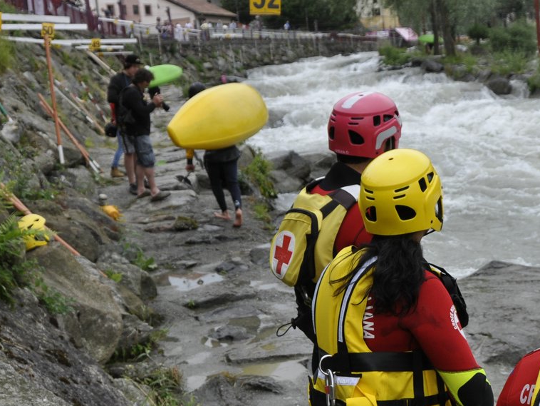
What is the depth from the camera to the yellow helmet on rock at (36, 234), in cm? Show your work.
Edge pixels: (28, 213), (41, 246)
Real size across the line of sight ≈ 23.7 cm
Apparent size = √((41 - 28)² + (246 - 213)²) = 35 px
Focal length ≈ 820 px
Depth = focal length × real size / apparent size = 820 × 23.7 / 35 = 555.3 cm
